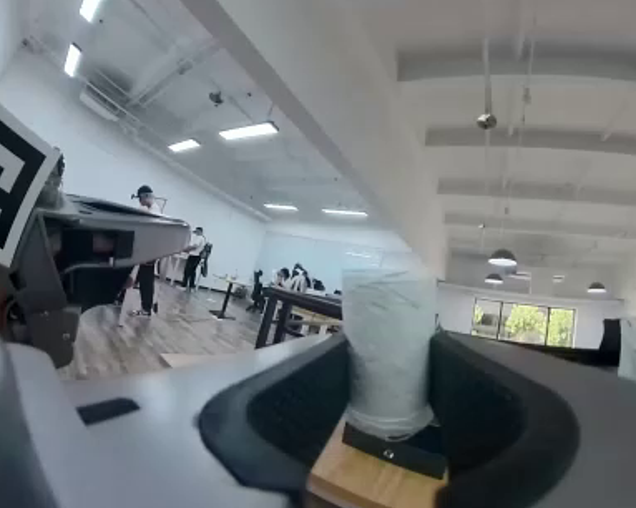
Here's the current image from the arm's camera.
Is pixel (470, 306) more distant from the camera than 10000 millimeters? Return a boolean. false
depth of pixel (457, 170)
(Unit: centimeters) 351.5
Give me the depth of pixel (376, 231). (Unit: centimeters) 558.1
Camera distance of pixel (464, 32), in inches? 60.6
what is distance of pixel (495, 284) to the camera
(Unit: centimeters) 458.1
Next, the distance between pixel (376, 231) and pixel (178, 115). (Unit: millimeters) 4835
